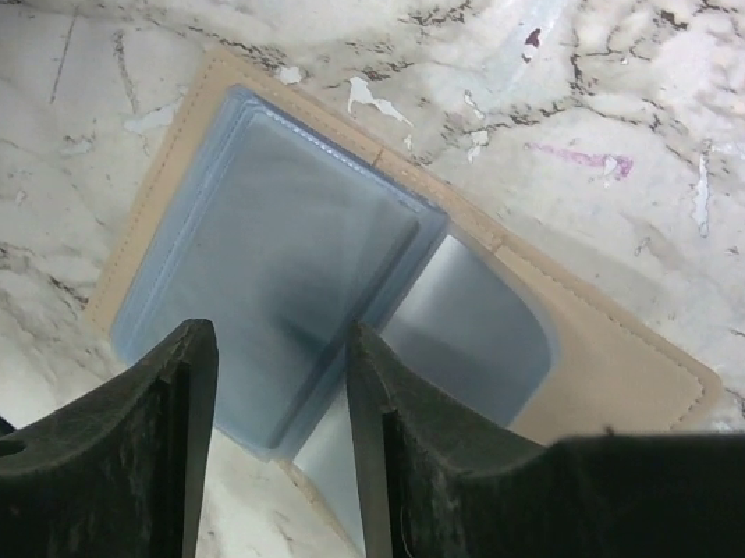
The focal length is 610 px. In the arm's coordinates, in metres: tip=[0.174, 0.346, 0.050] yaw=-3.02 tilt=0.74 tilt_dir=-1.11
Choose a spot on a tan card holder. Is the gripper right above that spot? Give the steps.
Tan card holder: pixel (623, 383)
Where the gripper would land: (319, 298)
Offset right in the picture ≈ 0.085 m
Offset up in the picture ≈ -0.018 m
Picture right, in the arm's axes = (cos(yaw), sin(yaw)) = (cos(-3.02), sin(-3.02)) = (-0.993, -0.121)
Picture up, in the arm's axes = (-sin(yaw), cos(yaw)) = (0.121, -0.993)
Move = offset right × picture right + offset up × picture up = 0.085 × (-0.993, -0.121) + (-0.018) × (0.121, -0.993) = (-0.087, 0.008) m
Target = tip + move = (0.174, 0.346) + (-0.087, 0.008) = (0.087, 0.354) m
Distance to move = √((-0.087)² + 0.008²) = 0.087 m
Lined up (within 0.02 m)? 0.087 ≥ 0.02, so no
